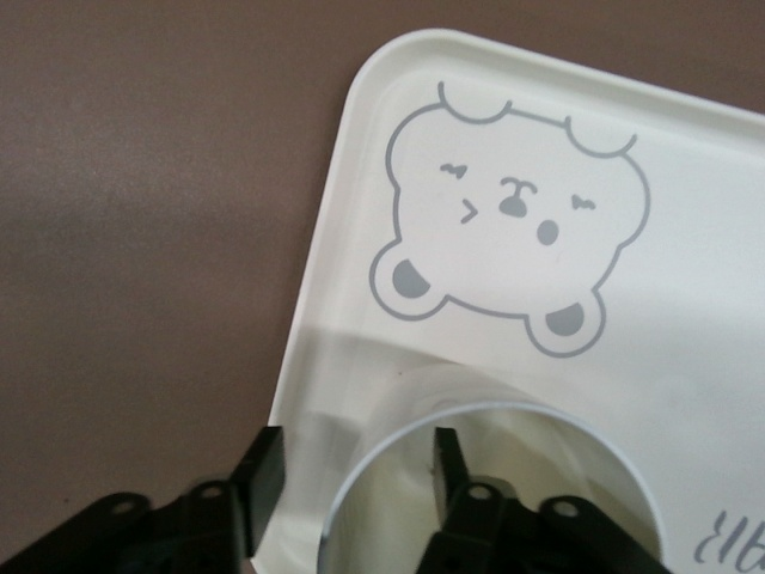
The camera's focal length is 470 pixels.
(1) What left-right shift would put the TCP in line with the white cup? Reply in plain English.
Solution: My estimate is 6.0 cm right.
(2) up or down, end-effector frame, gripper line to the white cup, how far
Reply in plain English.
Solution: Looks like 0.6 cm up.
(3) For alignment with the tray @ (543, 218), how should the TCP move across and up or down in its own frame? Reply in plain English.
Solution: Move 7.1 cm right and 8.9 cm up.
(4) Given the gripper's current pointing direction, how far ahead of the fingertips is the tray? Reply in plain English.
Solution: 2.2 cm along the approach axis.
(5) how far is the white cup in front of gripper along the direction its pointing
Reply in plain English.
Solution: 1.1 cm forward.
